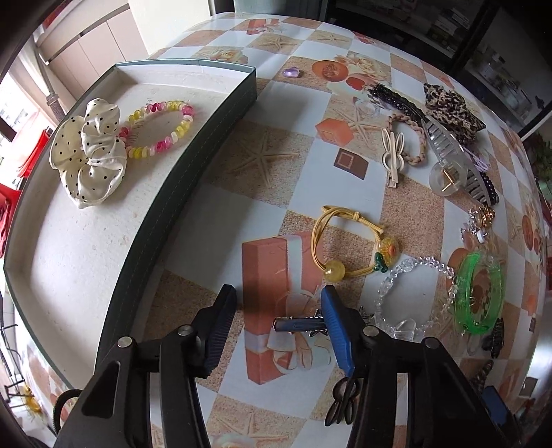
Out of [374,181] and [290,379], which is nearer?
[290,379]

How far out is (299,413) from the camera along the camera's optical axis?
10.6 centimetres

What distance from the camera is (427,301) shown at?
12.5 cm

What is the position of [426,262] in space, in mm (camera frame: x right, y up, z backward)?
(111, -20, -131)

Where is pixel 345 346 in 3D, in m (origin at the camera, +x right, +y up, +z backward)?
(0.026, -0.042, -0.070)

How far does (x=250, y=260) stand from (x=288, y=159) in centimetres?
7.7

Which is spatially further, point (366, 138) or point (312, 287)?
point (366, 138)

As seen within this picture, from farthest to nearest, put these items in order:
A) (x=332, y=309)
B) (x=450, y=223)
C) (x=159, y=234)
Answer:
1. (x=450, y=223)
2. (x=159, y=234)
3. (x=332, y=309)

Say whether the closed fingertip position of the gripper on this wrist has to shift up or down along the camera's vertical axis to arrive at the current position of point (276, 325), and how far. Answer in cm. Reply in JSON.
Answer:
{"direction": "down", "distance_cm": 1.8}

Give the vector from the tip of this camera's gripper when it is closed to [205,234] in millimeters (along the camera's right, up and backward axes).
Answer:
(-47, 35, -3)

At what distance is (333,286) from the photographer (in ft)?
0.392

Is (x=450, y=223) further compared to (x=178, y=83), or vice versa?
(x=178, y=83)

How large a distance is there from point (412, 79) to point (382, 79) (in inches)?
2.71

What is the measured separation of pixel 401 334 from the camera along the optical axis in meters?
0.119

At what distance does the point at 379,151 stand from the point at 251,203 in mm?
115

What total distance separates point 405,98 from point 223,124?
19.4 cm

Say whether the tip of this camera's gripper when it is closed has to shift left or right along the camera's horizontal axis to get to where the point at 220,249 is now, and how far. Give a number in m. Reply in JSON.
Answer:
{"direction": "left", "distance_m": 0.037}

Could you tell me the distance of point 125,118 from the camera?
0.151 metres

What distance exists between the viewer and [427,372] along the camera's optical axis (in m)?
0.048

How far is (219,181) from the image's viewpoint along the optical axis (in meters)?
0.143

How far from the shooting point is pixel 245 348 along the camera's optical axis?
0.117 metres

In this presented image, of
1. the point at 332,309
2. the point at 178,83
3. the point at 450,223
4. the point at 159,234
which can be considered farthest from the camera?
the point at 178,83

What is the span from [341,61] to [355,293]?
26.2 cm

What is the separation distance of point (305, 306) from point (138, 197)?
0.142m

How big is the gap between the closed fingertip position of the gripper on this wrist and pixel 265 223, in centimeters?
4.4

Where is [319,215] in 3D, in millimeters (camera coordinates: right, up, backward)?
(27, 13, -139)

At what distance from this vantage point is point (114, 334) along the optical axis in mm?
94
